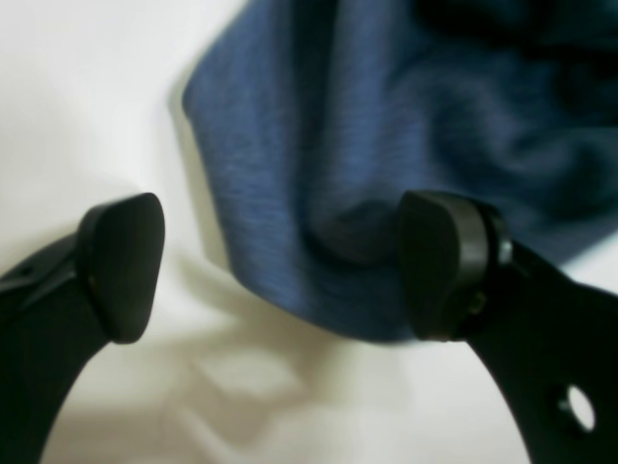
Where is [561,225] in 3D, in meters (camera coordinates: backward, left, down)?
(-0.132, -0.091, -0.002)

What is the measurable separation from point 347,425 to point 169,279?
9.8 centimetres

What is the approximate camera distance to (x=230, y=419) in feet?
0.497

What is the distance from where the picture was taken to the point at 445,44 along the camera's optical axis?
0.139 meters

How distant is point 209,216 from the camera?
147 millimetres

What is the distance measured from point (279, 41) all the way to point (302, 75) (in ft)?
0.052

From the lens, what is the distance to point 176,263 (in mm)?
147

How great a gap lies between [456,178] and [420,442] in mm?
108

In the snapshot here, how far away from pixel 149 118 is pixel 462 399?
178 mm

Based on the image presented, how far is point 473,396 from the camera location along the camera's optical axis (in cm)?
14.5

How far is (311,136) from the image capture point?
0.138 meters

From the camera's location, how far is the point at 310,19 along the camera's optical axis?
138 millimetres

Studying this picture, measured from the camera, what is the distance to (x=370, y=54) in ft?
0.433

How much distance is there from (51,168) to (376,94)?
0.145 metres

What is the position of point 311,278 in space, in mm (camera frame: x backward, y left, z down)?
(-139, -1, 18)

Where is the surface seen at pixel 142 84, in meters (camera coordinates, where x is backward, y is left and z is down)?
(-0.150, 0.073, -0.065)

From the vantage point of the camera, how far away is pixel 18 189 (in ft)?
0.498

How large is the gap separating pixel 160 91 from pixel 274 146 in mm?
60
